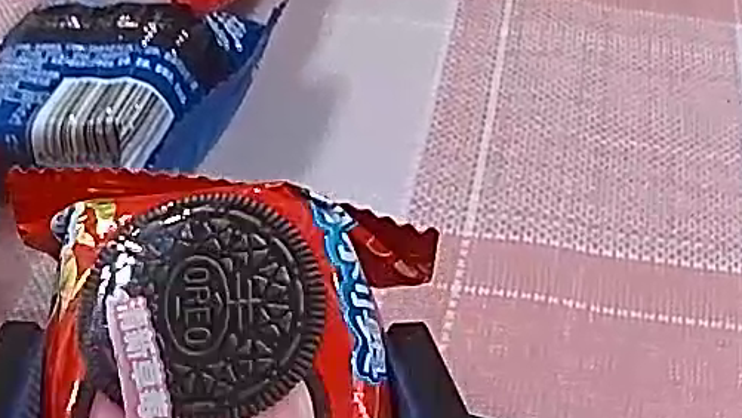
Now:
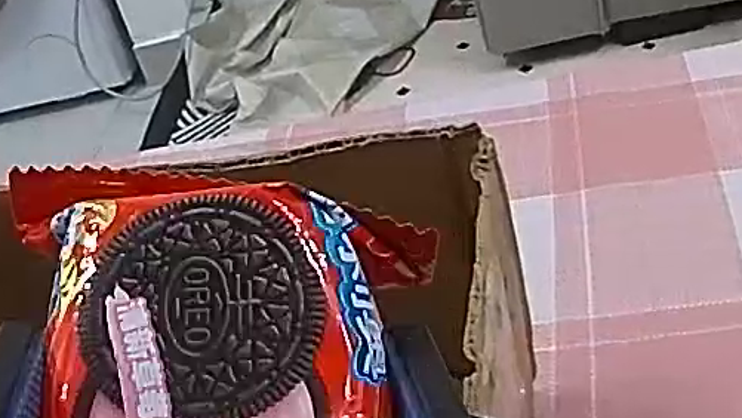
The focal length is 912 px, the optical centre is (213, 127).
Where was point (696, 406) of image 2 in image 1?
out of view
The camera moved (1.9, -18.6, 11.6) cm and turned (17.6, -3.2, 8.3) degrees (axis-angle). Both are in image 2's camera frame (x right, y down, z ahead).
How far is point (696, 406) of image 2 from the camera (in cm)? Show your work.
Match in image 1: out of view, so can't triangulate
Depth ≈ 27.6 cm
